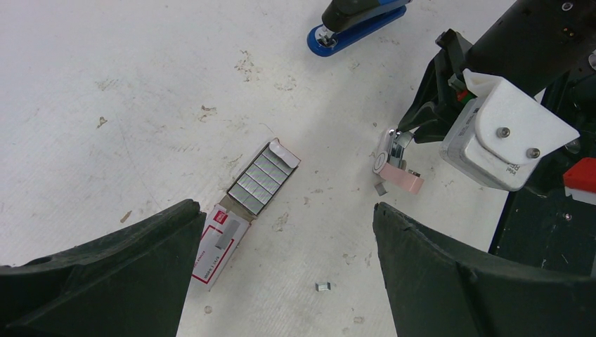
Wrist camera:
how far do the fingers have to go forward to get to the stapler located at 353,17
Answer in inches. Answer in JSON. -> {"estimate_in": 9}
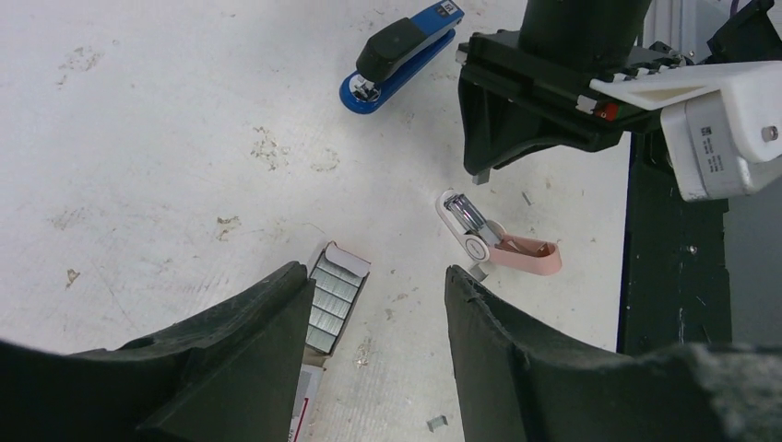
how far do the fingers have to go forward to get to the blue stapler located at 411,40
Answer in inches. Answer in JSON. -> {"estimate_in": 9}
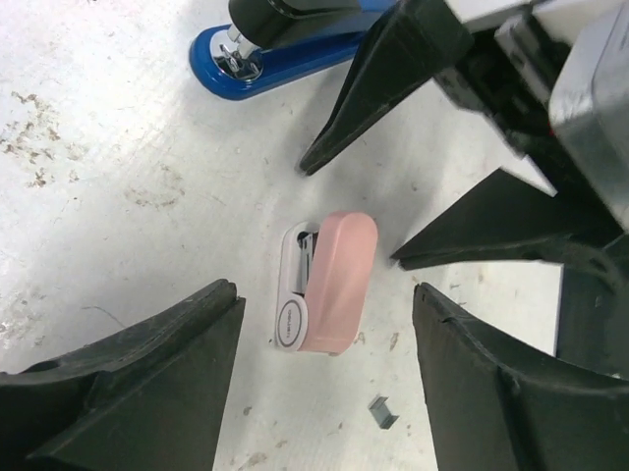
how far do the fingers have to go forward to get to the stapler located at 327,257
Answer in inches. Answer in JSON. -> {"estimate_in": 1}
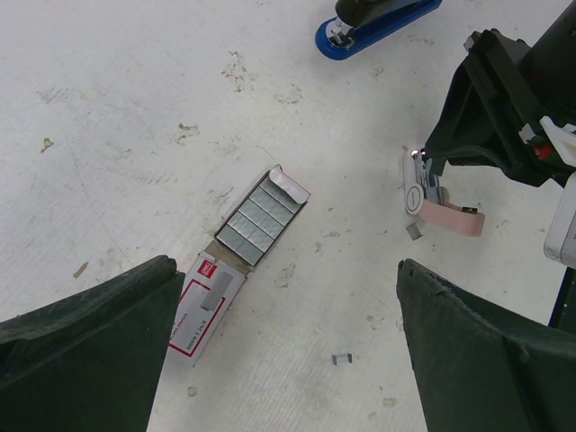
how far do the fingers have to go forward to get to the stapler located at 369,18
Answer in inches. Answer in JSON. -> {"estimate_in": 10}
